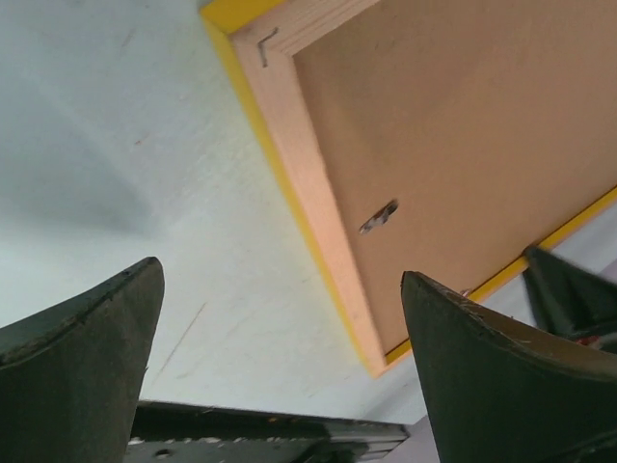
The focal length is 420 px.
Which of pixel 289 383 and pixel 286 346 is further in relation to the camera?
pixel 289 383

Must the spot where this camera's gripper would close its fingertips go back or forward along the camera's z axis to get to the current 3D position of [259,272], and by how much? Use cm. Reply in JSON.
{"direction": "forward", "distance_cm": 5.6}

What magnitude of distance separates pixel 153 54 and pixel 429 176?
157mm

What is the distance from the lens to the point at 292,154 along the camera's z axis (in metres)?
0.159

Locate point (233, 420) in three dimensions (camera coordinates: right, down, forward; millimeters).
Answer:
(-56, 140, 304)

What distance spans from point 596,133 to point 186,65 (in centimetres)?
31.3

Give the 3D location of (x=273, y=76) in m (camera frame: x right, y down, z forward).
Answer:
(-0.012, -0.050, 0.134)

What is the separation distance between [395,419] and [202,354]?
0.486 m

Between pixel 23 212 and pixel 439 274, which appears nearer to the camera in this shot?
pixel 23 212

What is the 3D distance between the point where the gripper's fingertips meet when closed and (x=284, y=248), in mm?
55

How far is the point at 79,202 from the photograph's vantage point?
0.128 m

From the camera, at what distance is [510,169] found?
274 mm

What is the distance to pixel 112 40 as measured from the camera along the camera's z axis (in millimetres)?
104

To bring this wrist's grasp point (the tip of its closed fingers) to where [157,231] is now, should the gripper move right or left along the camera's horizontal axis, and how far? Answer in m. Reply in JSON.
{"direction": "left", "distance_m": 0.047}

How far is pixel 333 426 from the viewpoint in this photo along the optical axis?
0.464m

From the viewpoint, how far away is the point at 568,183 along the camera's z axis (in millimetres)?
351

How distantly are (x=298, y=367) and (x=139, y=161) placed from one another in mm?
222

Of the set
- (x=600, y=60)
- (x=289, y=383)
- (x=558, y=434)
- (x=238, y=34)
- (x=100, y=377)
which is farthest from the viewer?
(x=289, y=383)

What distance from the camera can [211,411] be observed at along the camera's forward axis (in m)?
0.276

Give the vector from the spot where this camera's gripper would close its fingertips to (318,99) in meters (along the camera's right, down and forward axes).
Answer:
(0.014, -0.066, 0.002)

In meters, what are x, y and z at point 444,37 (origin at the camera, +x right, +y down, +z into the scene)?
(0.054, -0.077, 0.166)

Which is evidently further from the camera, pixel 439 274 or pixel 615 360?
pixel 439 274

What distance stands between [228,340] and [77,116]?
152 millimetres

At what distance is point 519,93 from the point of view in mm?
222

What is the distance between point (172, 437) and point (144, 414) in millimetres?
46

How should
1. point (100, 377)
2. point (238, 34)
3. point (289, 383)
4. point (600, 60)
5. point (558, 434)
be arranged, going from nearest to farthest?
point (558, 434) → point (100, 377) → point (238, 34) → point (600, 60) → point (289, 383)

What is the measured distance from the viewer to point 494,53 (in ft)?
0.623
